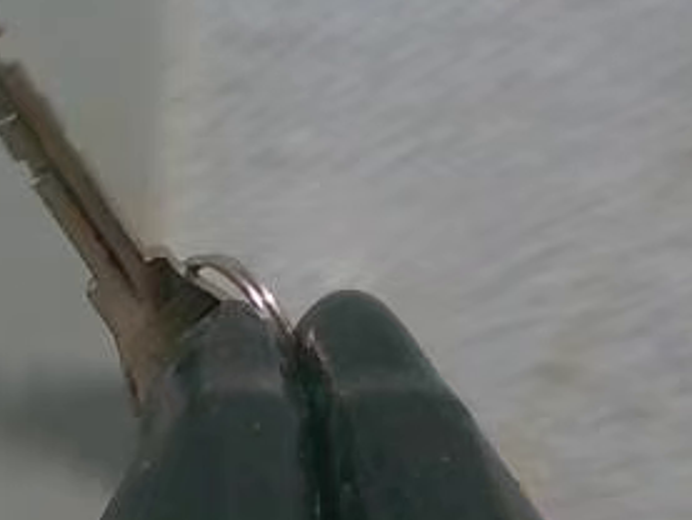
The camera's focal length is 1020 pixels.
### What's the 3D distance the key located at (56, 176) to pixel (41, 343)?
Approximately 22mm.

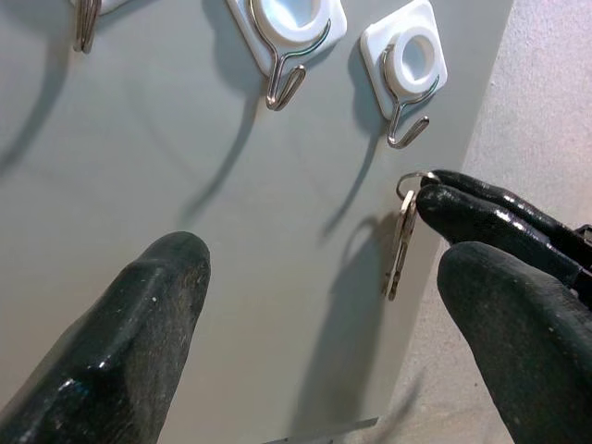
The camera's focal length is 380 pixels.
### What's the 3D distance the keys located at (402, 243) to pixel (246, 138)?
Approximately 109mm.

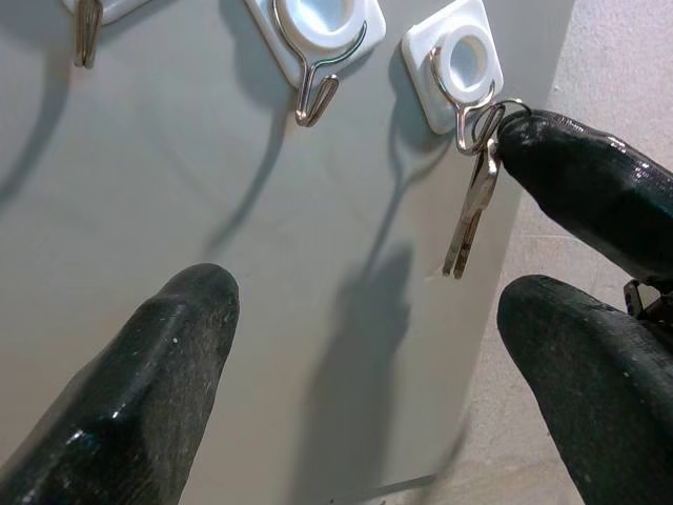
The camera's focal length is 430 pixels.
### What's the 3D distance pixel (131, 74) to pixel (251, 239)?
Approximately 63mm.

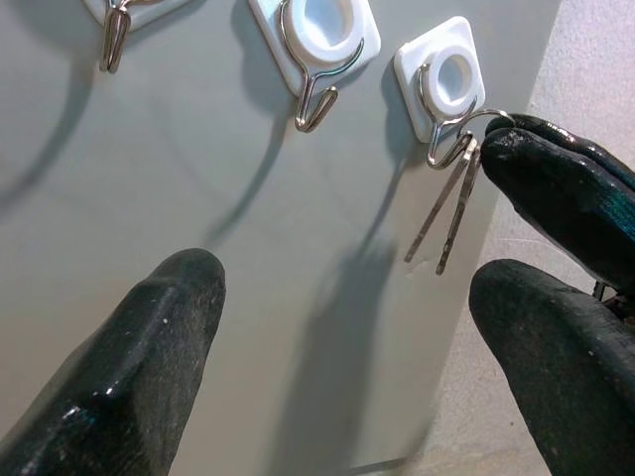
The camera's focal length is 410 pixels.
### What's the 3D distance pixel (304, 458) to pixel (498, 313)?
Approximately 159mm.

